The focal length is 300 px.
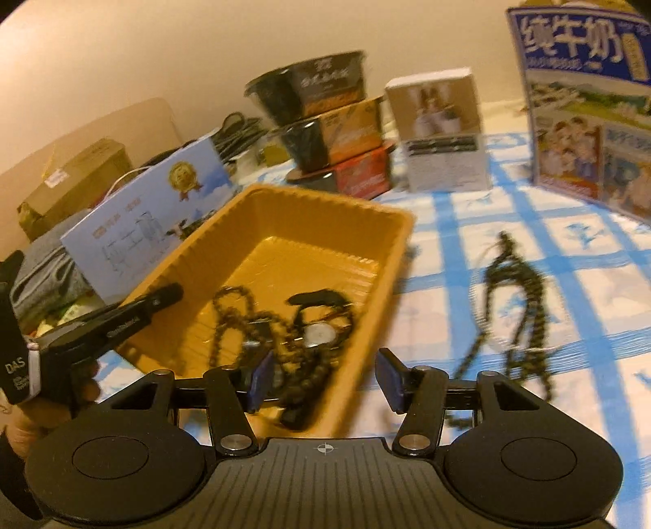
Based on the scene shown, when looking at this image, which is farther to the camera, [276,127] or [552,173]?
[276,127]

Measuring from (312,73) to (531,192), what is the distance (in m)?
0.364

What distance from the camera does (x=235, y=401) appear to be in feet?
0.241

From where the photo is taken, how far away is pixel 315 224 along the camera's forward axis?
36.3cm

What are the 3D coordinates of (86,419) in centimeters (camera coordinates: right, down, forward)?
(-5.8, 3.4, 5.2)

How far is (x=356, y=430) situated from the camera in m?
0.197

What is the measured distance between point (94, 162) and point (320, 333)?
3.108 ft

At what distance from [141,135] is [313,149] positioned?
3.860 ft

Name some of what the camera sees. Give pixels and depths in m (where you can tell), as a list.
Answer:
- wristwatch [320, 334]: 0.262 m
- blue-checked tablecloth [570, 261]: 0.240 m
- bead necklace [240, 322]

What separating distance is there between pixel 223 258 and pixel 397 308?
7.87 inches

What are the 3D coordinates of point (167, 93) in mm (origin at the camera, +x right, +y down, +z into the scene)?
(-790, -943, 1162)

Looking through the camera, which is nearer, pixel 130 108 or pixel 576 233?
pixel 576 233

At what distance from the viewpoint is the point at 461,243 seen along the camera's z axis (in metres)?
0.326

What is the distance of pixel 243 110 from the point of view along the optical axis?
1.186 m

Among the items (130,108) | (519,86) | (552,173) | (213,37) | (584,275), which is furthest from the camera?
(130,108)

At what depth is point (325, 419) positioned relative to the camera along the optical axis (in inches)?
6.43

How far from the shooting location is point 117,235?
13.20 inches

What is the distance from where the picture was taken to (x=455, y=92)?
1.086ft
